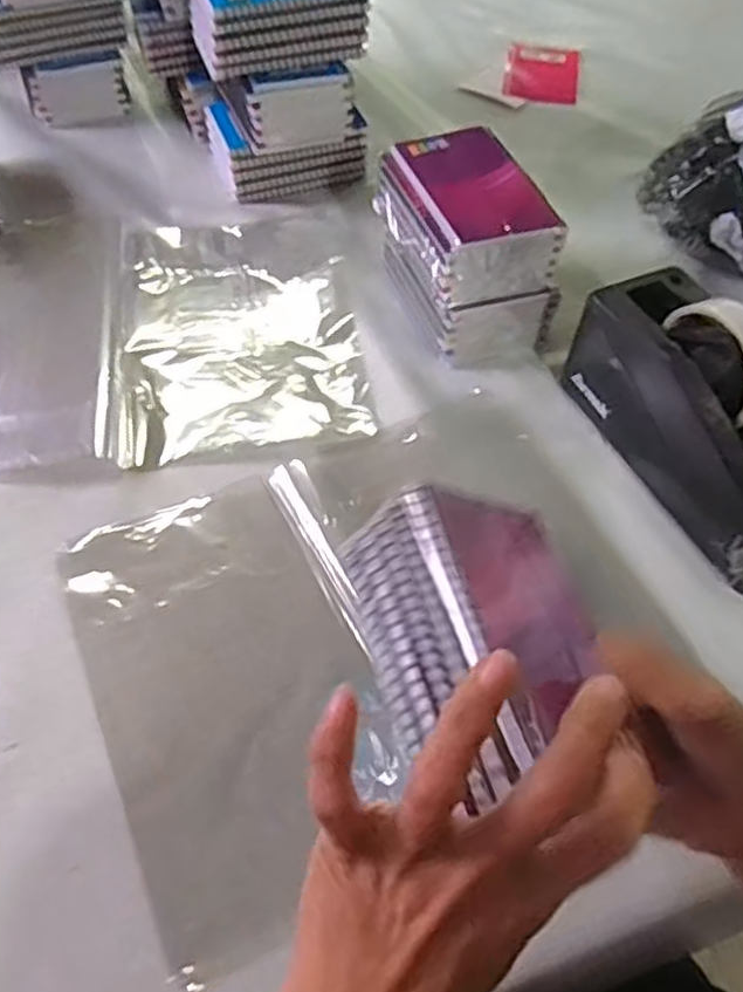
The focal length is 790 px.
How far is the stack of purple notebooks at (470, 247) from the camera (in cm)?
60.6
